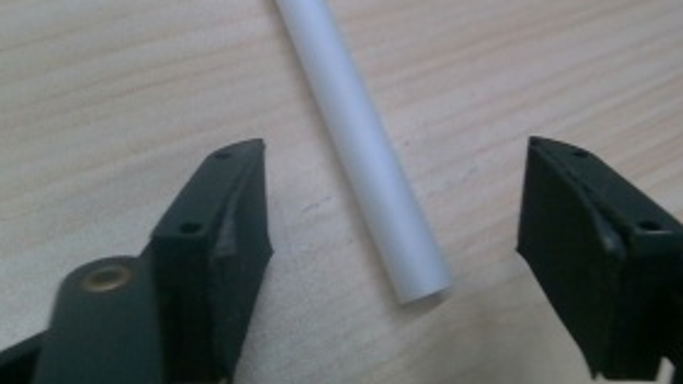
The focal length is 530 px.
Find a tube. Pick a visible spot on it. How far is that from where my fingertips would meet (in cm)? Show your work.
Where the fingertips would meet: at (393, 176), depth ≈ 11.2 cm
Tube: at (341, 83), depth ≈ 12.7 cm
Ahead = object depth - fingertip depth = 12.7 - 11.2 = 1.5 cm
Right of the fingertips ≈ -1.1 cm
Down from the fingertips ≈ -2.1 cm
Distance = √(ahead² + right² + down²) = √(1.5² + (-1.1)² + (-2.1)²) = 2.8 cm
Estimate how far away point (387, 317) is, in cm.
11.1
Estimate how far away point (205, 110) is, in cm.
12.5
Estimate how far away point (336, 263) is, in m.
0.114
